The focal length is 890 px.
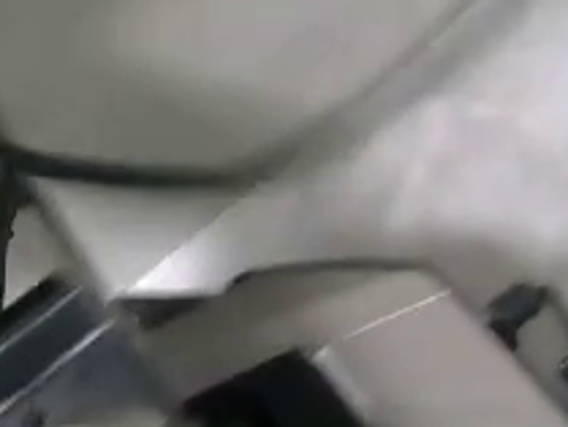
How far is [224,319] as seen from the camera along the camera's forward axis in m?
0.663

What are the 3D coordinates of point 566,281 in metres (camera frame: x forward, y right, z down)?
(0.787, 0.252, 0.060)

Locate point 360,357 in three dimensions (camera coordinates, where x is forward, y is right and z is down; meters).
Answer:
(0.621, 0.054, 0.101)

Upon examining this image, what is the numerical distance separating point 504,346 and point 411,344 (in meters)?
0.063

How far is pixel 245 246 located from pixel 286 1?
280mm

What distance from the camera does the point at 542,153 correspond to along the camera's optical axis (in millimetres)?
843

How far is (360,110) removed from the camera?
37.62 inches

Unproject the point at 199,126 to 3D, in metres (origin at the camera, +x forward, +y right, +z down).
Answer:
(0.853, -0.080, -0.084)

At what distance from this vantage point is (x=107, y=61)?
2.468 feet

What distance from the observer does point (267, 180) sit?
37.73 inches

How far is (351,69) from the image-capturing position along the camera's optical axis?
90.1 centimetres

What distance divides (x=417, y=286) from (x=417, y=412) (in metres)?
0.085

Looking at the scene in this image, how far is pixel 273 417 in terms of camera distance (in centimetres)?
62.9

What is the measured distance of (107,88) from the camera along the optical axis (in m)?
0.771

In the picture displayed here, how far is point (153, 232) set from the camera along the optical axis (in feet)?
3.022
